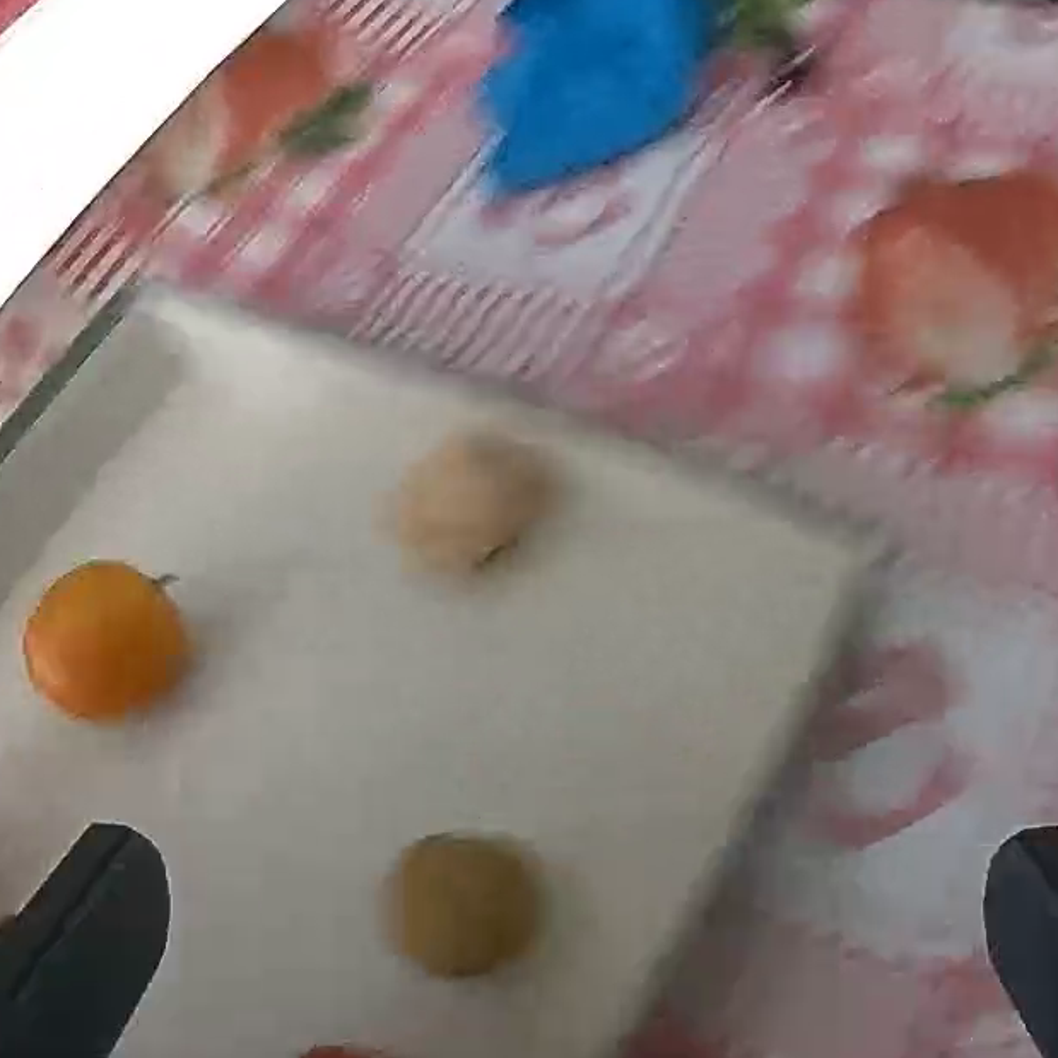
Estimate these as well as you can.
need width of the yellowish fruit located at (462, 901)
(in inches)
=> I'd say 1.1 in.
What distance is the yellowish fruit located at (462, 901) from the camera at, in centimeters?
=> Estimated at 16.8 cm.
